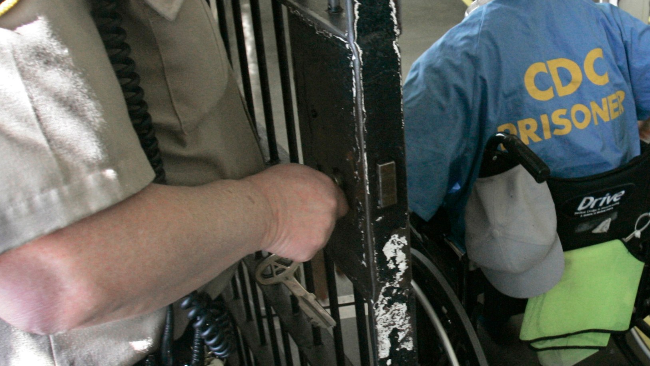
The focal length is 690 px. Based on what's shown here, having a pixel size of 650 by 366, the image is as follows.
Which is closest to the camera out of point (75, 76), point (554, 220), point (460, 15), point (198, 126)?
point (75, 76)

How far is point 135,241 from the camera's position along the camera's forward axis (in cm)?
72

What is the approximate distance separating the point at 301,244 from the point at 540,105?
1.02 metres

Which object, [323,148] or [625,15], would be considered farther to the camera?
[625,15]

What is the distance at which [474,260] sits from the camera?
1.65 m

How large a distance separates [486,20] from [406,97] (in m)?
0.29

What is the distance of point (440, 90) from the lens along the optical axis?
169cm

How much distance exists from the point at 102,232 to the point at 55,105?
136mm

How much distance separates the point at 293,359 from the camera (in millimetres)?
2136

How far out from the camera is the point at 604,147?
5.73ft

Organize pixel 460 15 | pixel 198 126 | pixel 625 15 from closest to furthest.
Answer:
pixel 198 126 < pixel 625 15 < pixel 460 15

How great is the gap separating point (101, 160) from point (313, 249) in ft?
1.04

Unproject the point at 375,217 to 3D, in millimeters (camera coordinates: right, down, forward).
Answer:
(65, 45, 891)

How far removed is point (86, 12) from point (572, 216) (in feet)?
4.18

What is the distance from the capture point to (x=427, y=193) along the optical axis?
1.73 meters

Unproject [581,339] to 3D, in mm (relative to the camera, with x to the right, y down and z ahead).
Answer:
(674, 411, 1787)

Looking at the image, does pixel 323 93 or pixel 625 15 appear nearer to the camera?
pixel 323 93

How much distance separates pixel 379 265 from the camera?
0.93 meters

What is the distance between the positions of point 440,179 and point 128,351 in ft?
3.13

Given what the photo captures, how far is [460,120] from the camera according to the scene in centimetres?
171

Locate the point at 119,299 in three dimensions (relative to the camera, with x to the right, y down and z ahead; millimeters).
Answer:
(-213, 121, 733)

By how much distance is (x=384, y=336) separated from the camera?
101 cm
